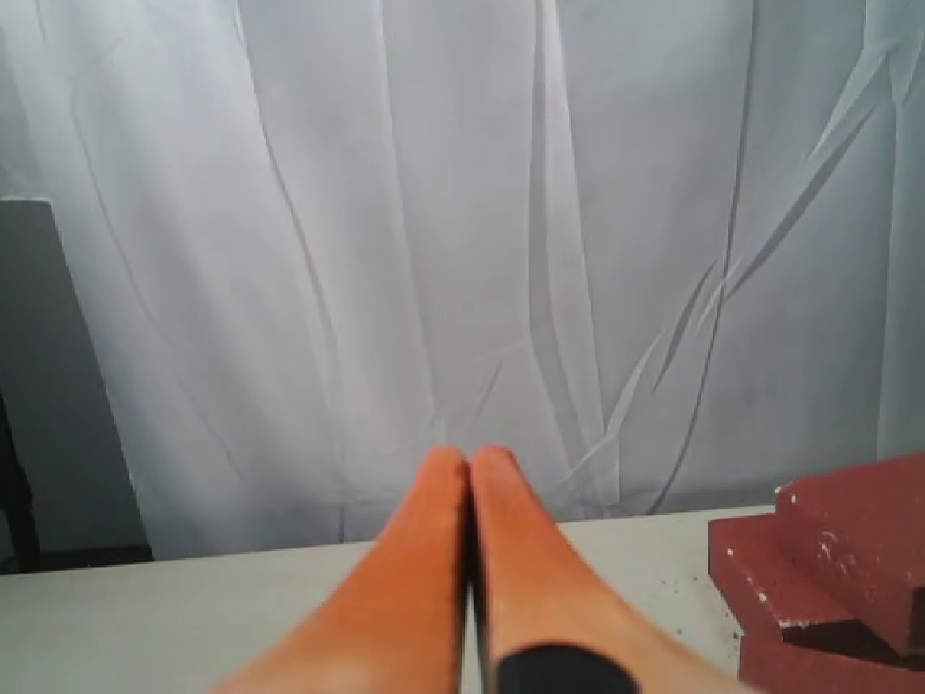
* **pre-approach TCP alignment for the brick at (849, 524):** right 25 centimetres / down 22 centimetres
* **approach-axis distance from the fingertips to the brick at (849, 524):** 29 centimetres
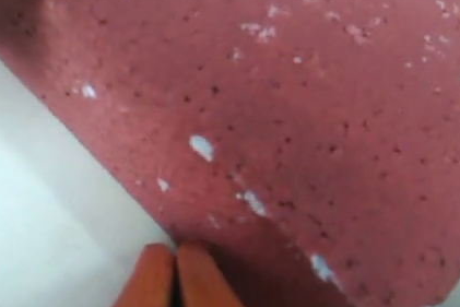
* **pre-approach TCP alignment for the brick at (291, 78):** right 2 centimetres / up 5 centimetres
